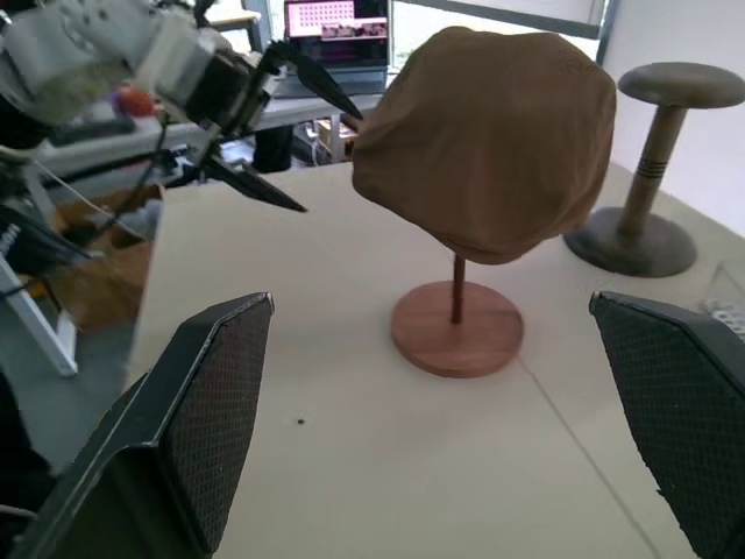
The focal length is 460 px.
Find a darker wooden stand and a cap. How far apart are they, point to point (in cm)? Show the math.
Darker wooden stand: at (653, 163), depth ≈ 55.1 cm
Cap: at (489, 139), depth ≈ 33.1 cm
Gap in the image plane ≈ 25.7 cm
Depth gap = 55.1 - 33.1 = 22.0 cm
Distance = √(gap in the image plane² + depth gap²) = √(25.7² + 22.0²) = 33.8 cm
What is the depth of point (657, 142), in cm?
53.6
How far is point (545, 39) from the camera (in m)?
0.367
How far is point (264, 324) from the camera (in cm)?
9.7
